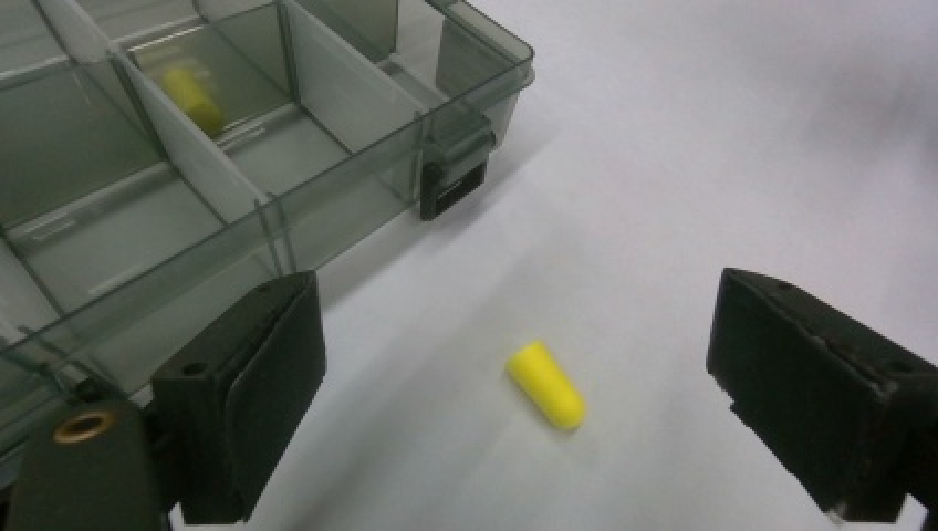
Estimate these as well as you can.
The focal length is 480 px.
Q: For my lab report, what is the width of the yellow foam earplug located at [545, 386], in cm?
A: 1.2cm
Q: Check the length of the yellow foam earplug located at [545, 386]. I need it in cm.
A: 2.6cm
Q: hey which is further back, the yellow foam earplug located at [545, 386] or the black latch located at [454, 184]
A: The black latch
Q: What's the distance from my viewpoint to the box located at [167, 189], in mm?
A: 149mm
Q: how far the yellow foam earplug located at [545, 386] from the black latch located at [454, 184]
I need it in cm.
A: 6.7cm
